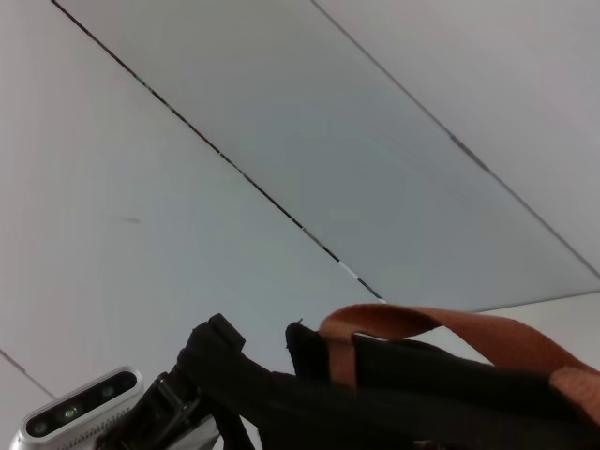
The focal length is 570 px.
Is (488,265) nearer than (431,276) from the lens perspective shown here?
Yes

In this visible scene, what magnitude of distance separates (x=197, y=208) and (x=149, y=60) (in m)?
0.218

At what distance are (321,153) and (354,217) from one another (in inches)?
4.52

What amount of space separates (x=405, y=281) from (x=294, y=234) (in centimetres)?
19.0

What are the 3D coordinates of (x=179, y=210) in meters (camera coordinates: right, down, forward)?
(-0.188, -0.023, 0.841)

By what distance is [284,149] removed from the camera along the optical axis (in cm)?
74.7

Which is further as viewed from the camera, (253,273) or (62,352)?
(253,273)

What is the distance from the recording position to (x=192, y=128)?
2.850 feet

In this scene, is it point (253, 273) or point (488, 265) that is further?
point (253, 273)

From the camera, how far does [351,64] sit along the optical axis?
21.44 inches

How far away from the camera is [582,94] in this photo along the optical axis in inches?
16.21

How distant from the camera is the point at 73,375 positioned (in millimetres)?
756

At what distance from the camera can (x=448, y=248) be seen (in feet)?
2.222

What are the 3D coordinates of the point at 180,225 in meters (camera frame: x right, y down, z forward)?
(-0.186, -0.001, 0.837)

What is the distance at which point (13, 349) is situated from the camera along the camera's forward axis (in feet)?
2.430

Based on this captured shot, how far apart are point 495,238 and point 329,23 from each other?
28.0cm

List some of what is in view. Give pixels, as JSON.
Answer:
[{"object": "brown strap", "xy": [441, 323]}]

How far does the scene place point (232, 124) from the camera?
2.575 ft
